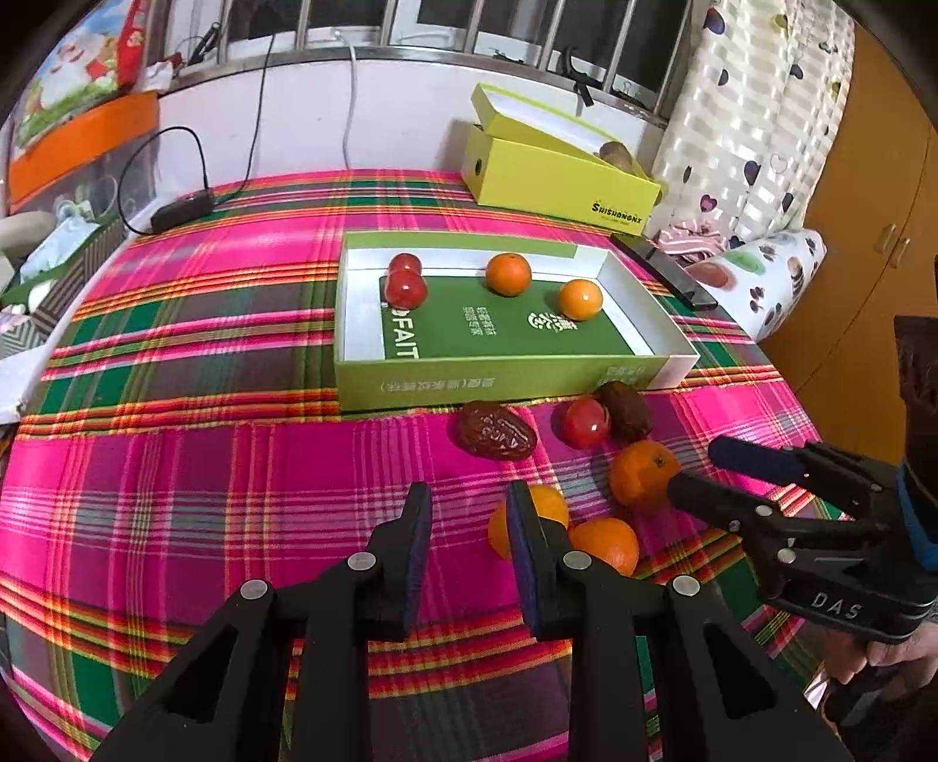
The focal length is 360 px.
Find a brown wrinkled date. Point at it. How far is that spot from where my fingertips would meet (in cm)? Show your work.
Where the fingertips would meet: at (468, 492), depth ≈ 13.1 cm
Brown wrinkled date: at (493, 432), depth ≈ 17.1 cm
Forward = object depth − fingertip depth = 17.1 − 13.1 = 4.0 cm
Right of the fingertips ≈ 1.2 cm
Down from the fingertips ≈ -1.8 cm
Distance = √(forward² + right² + down²) = √(4.0² + 1.2² + (-1.8)²) = 4.5 cm
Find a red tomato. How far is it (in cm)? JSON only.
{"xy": [584, 427], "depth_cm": 18.8}
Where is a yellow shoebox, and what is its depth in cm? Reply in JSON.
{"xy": [532, 157], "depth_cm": 37.8}
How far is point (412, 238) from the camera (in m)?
0.265
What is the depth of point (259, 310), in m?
0.228
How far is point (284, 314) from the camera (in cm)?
22.9
